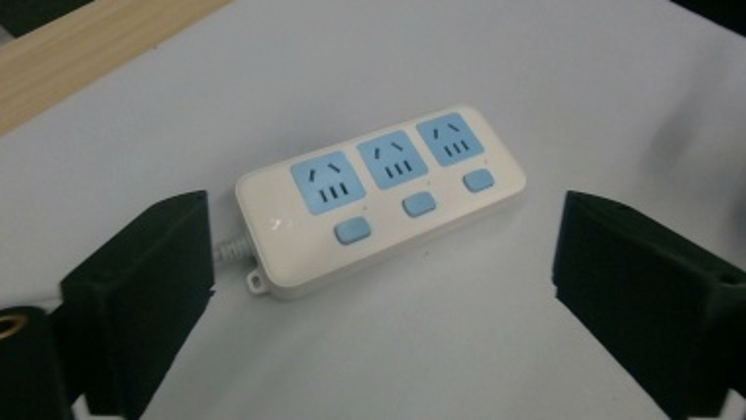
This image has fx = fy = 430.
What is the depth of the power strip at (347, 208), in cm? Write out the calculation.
Real size: about 16.4 cm
Opposite edges: (251, 243), (507, 151)
Apparent size = sqrt((507 - 251)^2 + (243 - 151)^2) = 272 px
Distance from the camera = focal length * real size / apparent size = 430 * 16.4 / 272 = 25.9 cm
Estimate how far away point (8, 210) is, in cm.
24.1
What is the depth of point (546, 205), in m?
0.286
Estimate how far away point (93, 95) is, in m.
0.286
